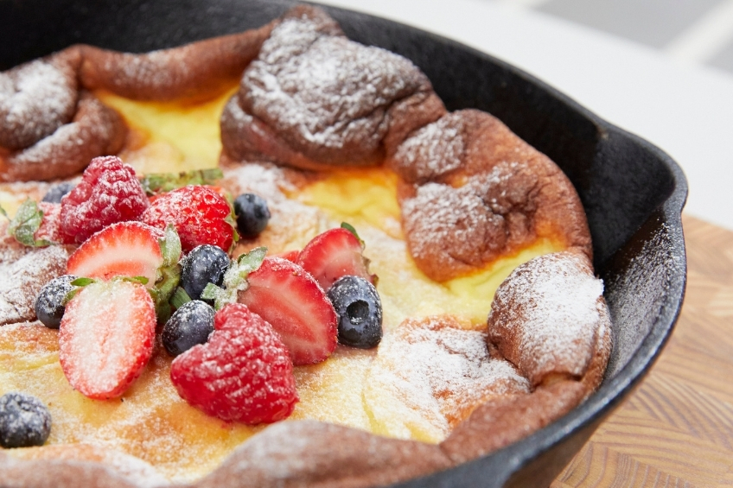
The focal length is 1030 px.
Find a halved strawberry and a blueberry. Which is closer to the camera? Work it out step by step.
Halved strawberry: pixel (106, 337), depth ~ 22.6 cm
Blueberry: pixel (357, 312), depth ~ 25.1 cm
Depths: 22.6 < 25.1
Answer: halved strawberry
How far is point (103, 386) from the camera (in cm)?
22.5
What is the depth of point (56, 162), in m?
0.310
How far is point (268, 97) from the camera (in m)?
0.312
